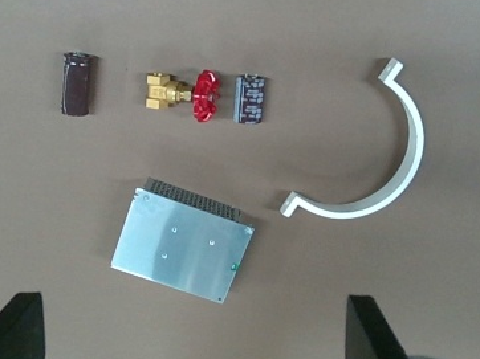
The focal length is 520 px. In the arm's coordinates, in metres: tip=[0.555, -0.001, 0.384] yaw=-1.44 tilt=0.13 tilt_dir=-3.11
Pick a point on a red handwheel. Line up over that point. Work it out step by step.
Red handwheel: at (206, 93)
Where the gripper would land: (221, 107)
Gap right in the picture ≈ -0.013 m
Gap up in the picture ≈ 0.021 m
Picture right, in the arm's axes = (cos(yaw), sin(yaw)) = (cos(-1.44), sin(-1.44)) = (0.130, -0.991)
Picture up, in the arm's axes = (-sin(yaw), cos(yaw)) = (0.991, 0.130)
Move = gap right × picture right + gap up × picture up = -0.013 × (0.130, -0.991) + 0.021 × (0.991, 0.130) = (0.019, 0.016) m
New position = tip + move = (0.555, -0.001) + (0.019, 0.016) = (0.574, 0.015) m
Length of the move = √(0.019² + 0.016²) = 0.025 m
Lined up already (within 0.02 m)? 0.025 ≥ 0.02, so no
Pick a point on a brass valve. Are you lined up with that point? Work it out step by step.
Brass valve: at (165, 90)
Where the gripper would land: (221, 107)
Gap right in the picture ≈ -0.056 m
Gap up in the picture ≈ 0.022 m
Picture right, in the arm's axes = (cos(yaw), sin(yaw)) = (cos(-1.44), sin(-1.44)) = (0.130, -0.991)
Picture up, in the arm's axes = (-sin(yaw), cos(yaw)) = (0.991, 0.130)
Move = gap right × picture right + gap up × picture up = -0.056 × (0.130, -0.991) + 0.022 × (0.991, 0.130) = (0.015, 0.058) m
New position = tip + move = (0.555, -0.001) + (0.015, 0.058) = (0.570, 0.057) m
Length of the move = √(0.015² + 0.058²) = 0.060 m
Lined up (within 0.02 m)? 0.060 ≥ 0.02, so no
